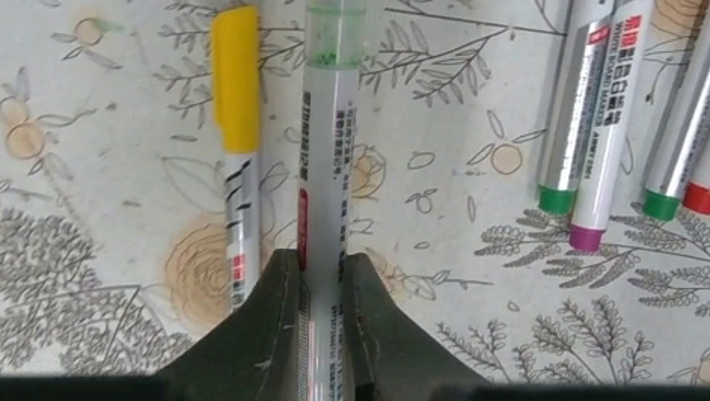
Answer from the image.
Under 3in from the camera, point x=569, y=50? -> no
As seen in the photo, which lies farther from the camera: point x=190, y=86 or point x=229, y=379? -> point x=190, y=86
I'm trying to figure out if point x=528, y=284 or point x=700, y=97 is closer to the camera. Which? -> point x=700, y=97
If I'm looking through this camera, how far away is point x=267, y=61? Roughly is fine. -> roughly 8in
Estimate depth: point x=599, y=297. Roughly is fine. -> roughly 8in
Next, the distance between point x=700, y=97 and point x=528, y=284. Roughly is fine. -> roughly 3in
